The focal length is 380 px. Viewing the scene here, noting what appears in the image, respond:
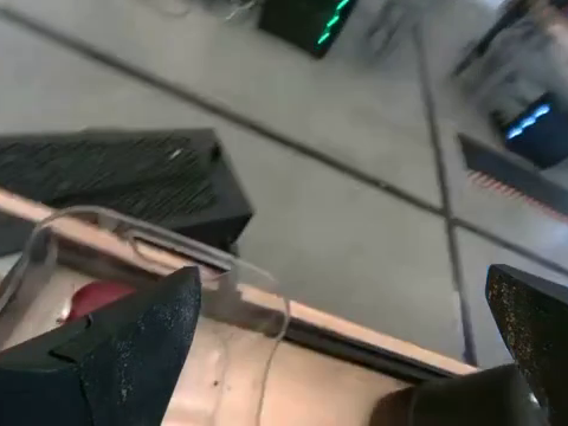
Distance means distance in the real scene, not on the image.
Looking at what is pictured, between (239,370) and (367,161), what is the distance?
1.901 metres

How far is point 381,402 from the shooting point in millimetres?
379

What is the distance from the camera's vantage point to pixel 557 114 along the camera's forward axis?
108.37 inches

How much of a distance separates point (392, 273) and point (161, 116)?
4.054ft

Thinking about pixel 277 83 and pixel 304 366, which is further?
pixel 277 83

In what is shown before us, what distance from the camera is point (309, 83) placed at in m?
2.344

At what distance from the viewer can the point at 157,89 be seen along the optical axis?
1.814 m

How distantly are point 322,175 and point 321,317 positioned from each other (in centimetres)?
150.8

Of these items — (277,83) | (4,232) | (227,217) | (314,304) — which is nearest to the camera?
(4,232)

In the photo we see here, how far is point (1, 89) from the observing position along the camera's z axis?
1477mm

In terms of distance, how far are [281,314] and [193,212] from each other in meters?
0.421

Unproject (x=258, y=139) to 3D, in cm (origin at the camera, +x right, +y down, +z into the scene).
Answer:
(-11.8, -35.2, 184.6)

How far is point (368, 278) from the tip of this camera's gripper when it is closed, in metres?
1.571

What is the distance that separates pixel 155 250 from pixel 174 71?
174.2cm

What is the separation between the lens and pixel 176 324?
0.092m

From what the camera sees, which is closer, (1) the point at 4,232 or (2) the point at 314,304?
(1) the point at 4,232

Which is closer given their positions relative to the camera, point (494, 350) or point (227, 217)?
point (227, 217)

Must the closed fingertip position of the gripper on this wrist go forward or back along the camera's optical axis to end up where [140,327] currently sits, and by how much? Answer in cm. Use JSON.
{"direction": "back", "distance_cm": 3.1}

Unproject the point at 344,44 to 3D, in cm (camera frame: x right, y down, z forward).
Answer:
(45.9, -126.3, 284.9)

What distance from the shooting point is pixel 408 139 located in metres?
2.449

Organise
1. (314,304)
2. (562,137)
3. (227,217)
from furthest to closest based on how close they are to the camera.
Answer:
(562,137) → (314,304) → (227,217)

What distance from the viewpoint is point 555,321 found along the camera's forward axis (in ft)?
0.251

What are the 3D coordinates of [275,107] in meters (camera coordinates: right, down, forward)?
(-0.044, -0.566, 2.064)

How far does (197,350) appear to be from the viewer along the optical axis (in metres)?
0.341

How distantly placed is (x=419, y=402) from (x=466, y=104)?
339.2cm

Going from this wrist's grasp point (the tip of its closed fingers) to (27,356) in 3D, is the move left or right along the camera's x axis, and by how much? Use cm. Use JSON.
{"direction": "left", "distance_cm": 5.7}

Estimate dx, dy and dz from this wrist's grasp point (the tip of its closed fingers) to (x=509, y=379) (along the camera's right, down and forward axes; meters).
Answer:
(0.151, 0.105, 0.164)
